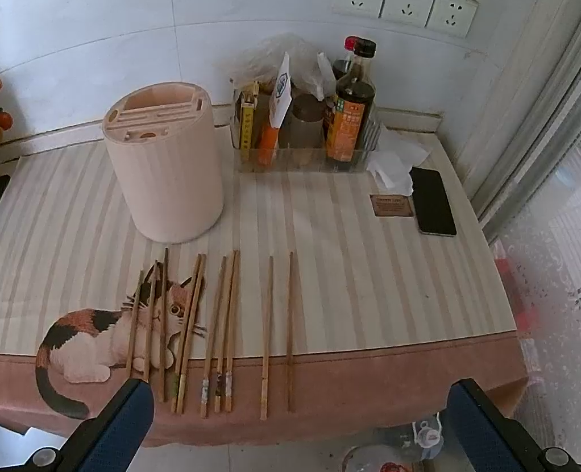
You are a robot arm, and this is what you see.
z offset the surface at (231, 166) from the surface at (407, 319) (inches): 6
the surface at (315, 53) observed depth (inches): 23
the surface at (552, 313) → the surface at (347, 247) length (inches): 17
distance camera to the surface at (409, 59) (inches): 24
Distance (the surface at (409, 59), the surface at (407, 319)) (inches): 19
